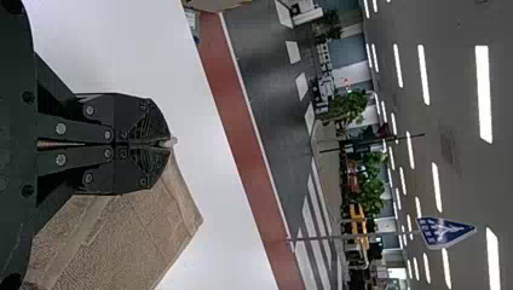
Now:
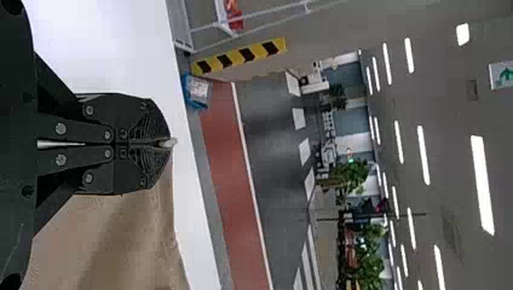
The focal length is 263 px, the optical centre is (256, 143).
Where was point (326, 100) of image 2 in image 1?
[319, 31]
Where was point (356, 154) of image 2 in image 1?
[354, 84]
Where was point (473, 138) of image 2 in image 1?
[478, 48]
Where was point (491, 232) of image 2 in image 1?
[489, 140]
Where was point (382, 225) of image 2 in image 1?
[382, 151]
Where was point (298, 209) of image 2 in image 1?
[300, 145]
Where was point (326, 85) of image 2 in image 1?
[319, 12]
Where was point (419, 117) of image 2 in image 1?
[420, 36]
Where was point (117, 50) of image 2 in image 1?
out of view
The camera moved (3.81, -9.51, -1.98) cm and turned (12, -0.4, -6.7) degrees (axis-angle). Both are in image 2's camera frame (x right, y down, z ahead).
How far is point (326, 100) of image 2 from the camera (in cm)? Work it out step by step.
In image 1: (319, 31)
Lens distortion: small
With the camera's turn undone = (319, 31) rotated by (-12, 0.4, 6.7) degrees = (326, 99)
Parallax in y = 99 − 100 = -1 px, too small to triangulate
Estimated depth ≈ 1262.9 cm
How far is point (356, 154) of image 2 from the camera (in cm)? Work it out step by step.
In image 1: (354, 84)
Lens distortion: small
With the camera's turn undone = (354, 84) rotated by (-12, 0.4, 6.7) degrees = (357, 151)
Parallax in y = 151 − 154 = -3 px, too small to triangulate
Estimated depth ≈ 1243.8 cm
